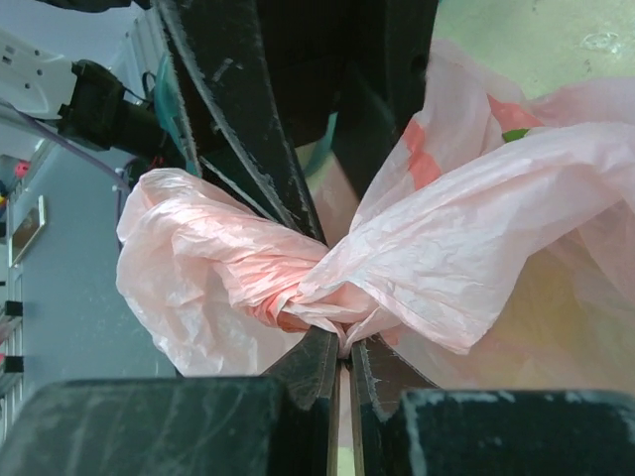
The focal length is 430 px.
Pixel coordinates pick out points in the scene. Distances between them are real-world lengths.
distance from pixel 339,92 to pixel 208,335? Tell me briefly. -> It's about 10.2 centimetres.
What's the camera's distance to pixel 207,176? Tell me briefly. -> Around 16.7 centimetres.
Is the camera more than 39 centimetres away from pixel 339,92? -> No
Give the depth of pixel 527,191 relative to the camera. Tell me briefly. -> Somewhere near 11.2 centimetres.
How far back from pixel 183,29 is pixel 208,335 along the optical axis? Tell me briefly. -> Looks like 5.4 centimetres.
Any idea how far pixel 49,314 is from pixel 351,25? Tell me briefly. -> About 78.1 centimetres.
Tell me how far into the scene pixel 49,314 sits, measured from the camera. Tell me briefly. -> The depth is 74.3 centimetres.
